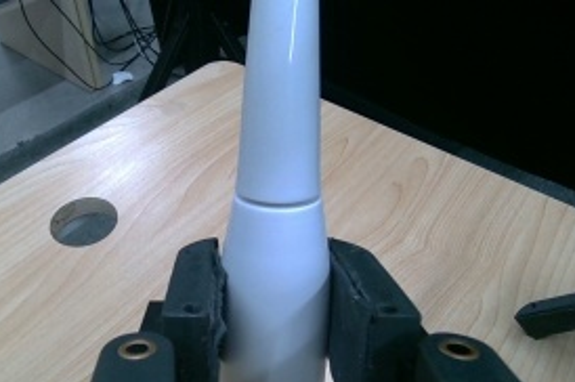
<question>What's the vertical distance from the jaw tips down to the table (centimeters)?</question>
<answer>15.1 cm</answer>
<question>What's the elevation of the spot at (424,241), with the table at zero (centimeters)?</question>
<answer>0.0 cm</answer>
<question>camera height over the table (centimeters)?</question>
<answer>24.4 cm</answer>
